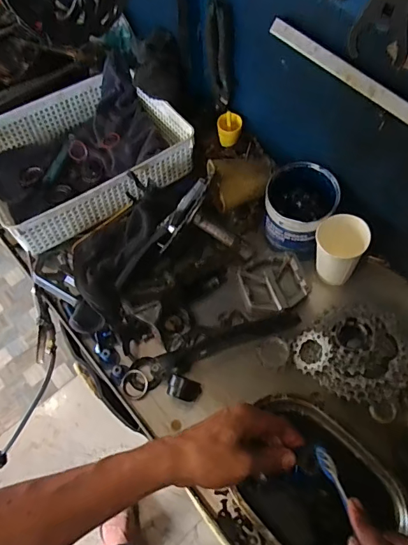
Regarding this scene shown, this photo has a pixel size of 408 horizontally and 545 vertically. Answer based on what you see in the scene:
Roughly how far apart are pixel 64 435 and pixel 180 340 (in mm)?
996

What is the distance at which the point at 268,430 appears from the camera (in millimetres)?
439

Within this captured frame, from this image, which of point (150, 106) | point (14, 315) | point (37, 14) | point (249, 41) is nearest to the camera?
point (37, 14)

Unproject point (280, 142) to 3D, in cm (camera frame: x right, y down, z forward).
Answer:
(12.5, -21.1, 70.1)

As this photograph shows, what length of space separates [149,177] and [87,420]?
102.8cm

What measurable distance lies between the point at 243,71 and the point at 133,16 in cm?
25.1

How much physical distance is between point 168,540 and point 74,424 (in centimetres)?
46.1

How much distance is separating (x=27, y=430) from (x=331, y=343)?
1153mm

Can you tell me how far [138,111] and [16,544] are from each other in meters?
0.67

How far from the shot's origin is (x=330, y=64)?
486mm

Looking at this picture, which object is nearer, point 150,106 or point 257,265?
point 257,265

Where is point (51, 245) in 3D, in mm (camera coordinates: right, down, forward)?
(-237, -42, 670)

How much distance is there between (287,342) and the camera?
0.60 metres

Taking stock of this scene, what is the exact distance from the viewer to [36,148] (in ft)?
2.52

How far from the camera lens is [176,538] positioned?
1211 millimetres

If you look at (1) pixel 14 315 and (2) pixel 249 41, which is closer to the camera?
(2) pixel 249 41

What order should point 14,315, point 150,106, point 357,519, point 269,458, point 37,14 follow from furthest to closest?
point 14,315 > point 150,106 > point 269,458 > point 357,519 > point 37,14

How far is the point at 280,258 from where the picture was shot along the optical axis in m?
0.65

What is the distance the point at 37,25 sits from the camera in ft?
1.04

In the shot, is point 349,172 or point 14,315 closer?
point 349,172

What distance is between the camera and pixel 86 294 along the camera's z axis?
0.59 m

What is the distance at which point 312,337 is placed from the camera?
585mm

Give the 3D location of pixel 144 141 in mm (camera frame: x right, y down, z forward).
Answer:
(-103, -225, 742)
